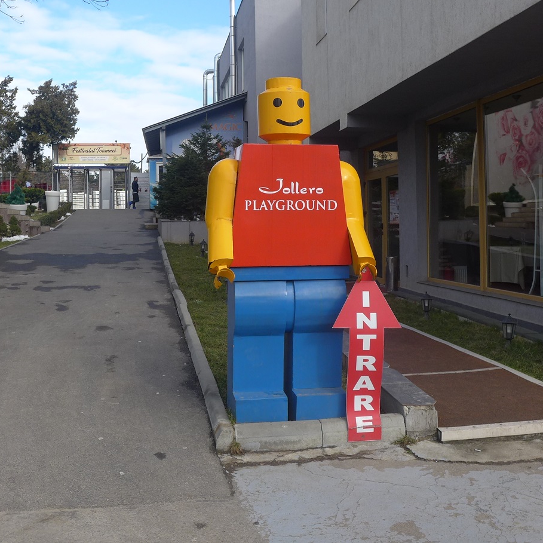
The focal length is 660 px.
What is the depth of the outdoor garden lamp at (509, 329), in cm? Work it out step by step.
Endpoints: (508, 313), (508, 346)
Real size ≈ 36.6 cm
Size in the image = 346 - 313 = 33 px
Distance from the camera = focal length · real size / size in the image = 660 · 36.6 / 33 = 732.0 cm
